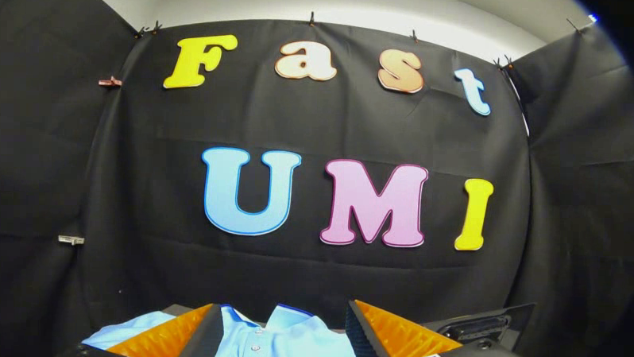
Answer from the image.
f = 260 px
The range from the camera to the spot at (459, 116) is 39.4 in.
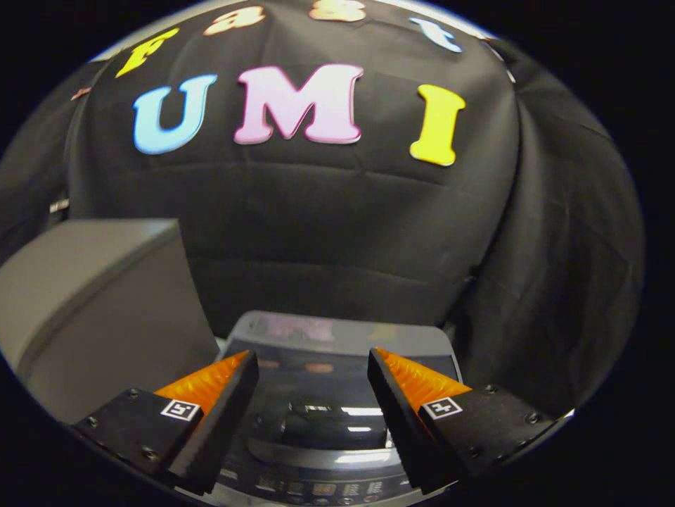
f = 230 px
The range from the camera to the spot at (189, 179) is 23.3 in.
